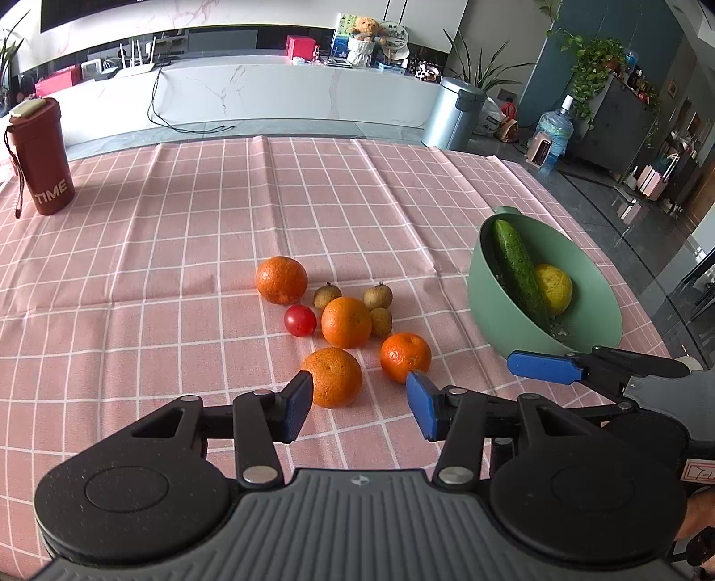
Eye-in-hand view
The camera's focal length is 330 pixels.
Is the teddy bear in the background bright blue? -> No, it's light brown.
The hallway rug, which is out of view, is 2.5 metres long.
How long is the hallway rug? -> 2.5 metres
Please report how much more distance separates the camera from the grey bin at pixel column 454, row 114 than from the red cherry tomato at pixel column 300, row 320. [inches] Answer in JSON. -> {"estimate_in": 45.5}
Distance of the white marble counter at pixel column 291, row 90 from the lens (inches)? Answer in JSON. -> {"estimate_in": 55.4}
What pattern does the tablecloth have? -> A grid of pale lines.
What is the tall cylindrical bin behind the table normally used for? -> It is normally used for holding rubbish.
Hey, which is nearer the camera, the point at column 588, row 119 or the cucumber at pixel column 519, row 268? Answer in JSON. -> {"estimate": "cucumber at pixel column 519, row 268"}
